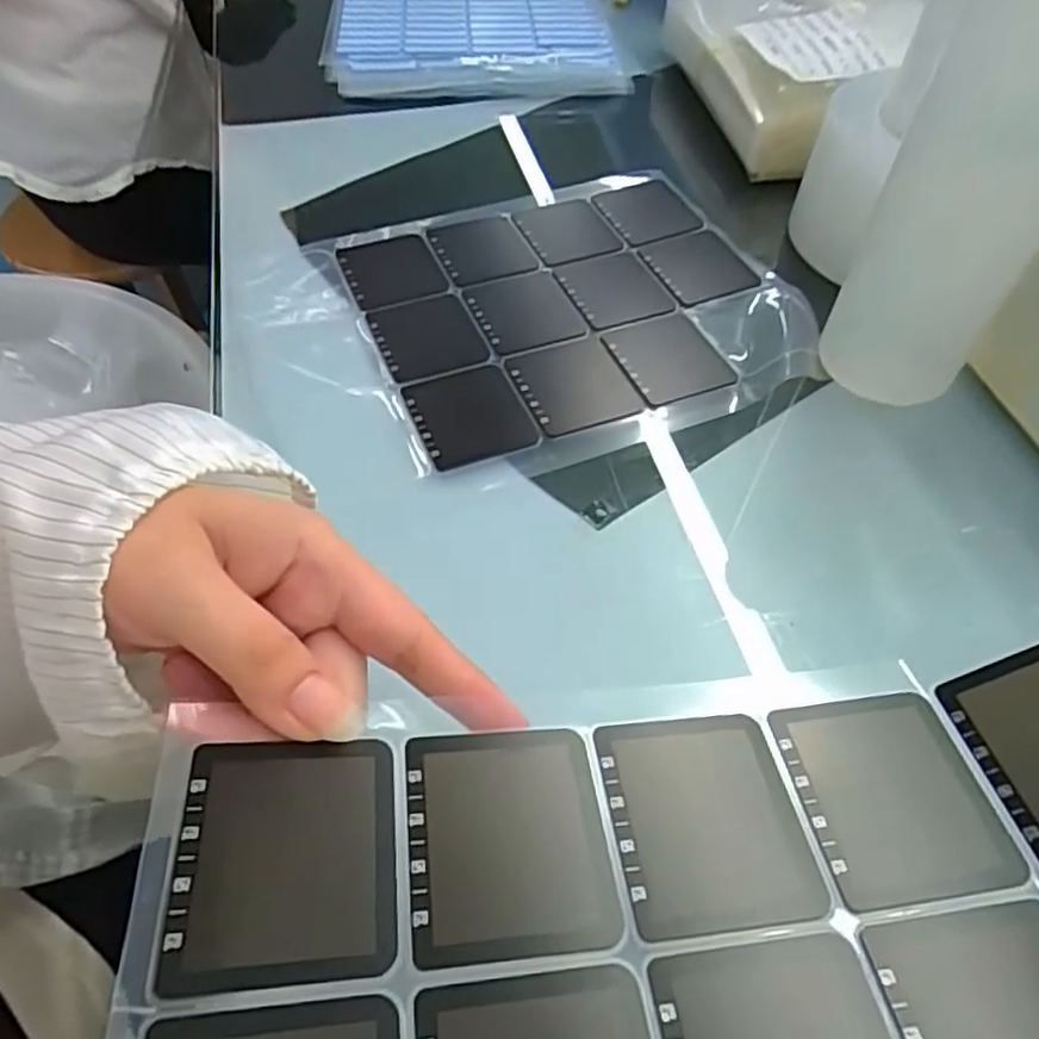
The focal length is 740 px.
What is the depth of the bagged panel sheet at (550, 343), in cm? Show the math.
Edges: (406, 413), (799, 291)
Actual size ≈ 21.7 cm
Size in pixels = sqrt((799 - 406)^2 + (413 - 291)^2) = 412 px
Depth = focal length * actual size / size in pixels = 740 * 21.7 / 412 = 39.0 cm
